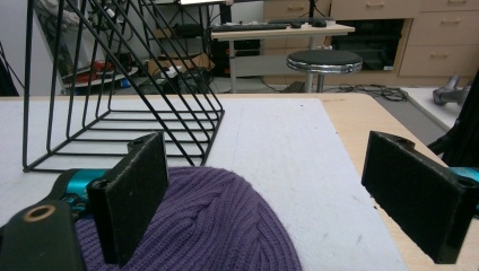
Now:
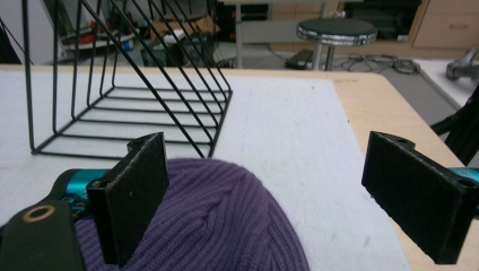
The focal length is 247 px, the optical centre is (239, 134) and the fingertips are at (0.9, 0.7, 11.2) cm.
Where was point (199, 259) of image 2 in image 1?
[187, 258]
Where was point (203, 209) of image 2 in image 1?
[193, 210]
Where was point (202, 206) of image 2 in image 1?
[192, 207]
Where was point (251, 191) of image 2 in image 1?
[240, 192]
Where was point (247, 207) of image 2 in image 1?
[236, 206]
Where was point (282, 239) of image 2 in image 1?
[272, 235]
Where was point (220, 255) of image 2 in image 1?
[209, 253]
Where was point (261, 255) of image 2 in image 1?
[249, 247]
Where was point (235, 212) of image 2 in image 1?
[224, 213]
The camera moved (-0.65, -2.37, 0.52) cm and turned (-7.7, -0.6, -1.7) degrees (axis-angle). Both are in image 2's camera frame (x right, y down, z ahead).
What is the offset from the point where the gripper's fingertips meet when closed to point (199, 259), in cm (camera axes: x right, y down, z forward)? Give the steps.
In image 1: (187, 258)
Lens distortion: small
Without the rotation = (187, 258) rotated by (7.7, 0.6, 1.7) degrees = (189, 217)
Parallax in y = 217 - 259 = -42 px
Pixels from centre = 217 - 134 = 83 px
Depth = (focal length * move down - pixels from centre * move ahead) / parallax = (247 * (-2.37) - 83 * 0.52) / (-42) = (-585.39 - 43.16) / (-42) = -628.55 / (-42) = 15.0 cm
Right of the camera = (x - centre x) * depth / focal length = (199 - 239) * 15.0 / 247 = -2.4 cm
Down from the camera = (y - centre y) * depth / focal length = (259 - 134) * 15.0 / 247 = 7.6 cm
From the fingertips = (right, down, depth) - fingertips = (-2.4, 7.6, 15.0) - (0.9, 0.7, 11.2) = (-3.3, 6.9, 3.8) cm
Between the fingers? no
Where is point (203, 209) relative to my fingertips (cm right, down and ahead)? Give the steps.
In image 1: (193, 210)
Lens distortion: small
Without the rotation = (193, 210) rotated by (7.7, 0.6, 1.7) degrees = (195, 174)
Parallax in y = 174 - 209 = -35 px
Pixels from centre = 174 - 134 = 40 px
Depth = (focal length * move down - pixels from centre * move ahead) / parallax = (247 * (-2.37) - 40 * 0.52) / (-35) = (-585.39 - 20.8) / (-35) = -606.19 / (-35) = 17.3 cm
Right of the camera = (x - centre x) * depth / focal length = (203 - 239) * 17.3 / 247 = -2.5 cm
Down from the camera = (y - centre y) * depth / focal length = (209 - 134) * 17.3 / 247 = 5.3 cm
From the fingertips = (right, down, depth) - fingertips = (-2.5, 5.3, 17.3) - (0.9, 0.7, 11.2) = (-3.4, 4.6, 6.1) cm
Between the fingers? no
